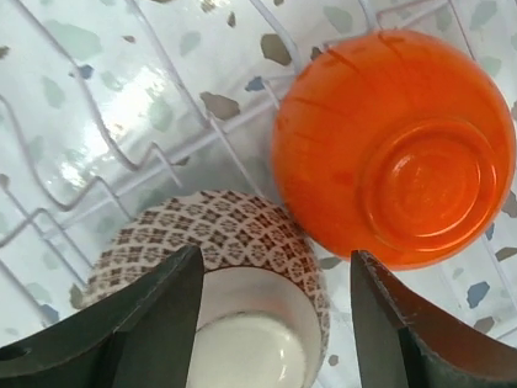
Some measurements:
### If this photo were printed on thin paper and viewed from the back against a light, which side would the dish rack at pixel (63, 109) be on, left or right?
Right

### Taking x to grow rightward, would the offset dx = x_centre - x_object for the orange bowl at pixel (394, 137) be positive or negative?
Negative

